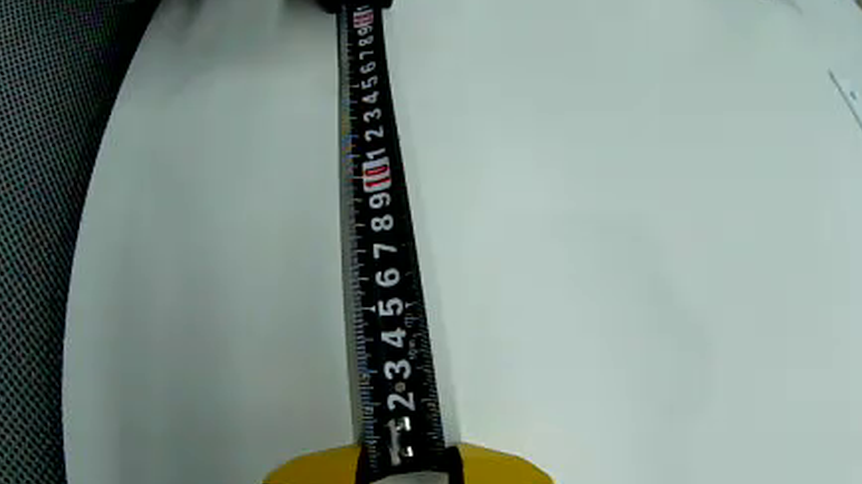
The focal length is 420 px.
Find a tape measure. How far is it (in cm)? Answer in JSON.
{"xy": [402, 439], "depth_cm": 10.7}
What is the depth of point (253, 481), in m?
0.120
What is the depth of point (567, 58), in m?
0.189
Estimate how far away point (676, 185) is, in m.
0.161
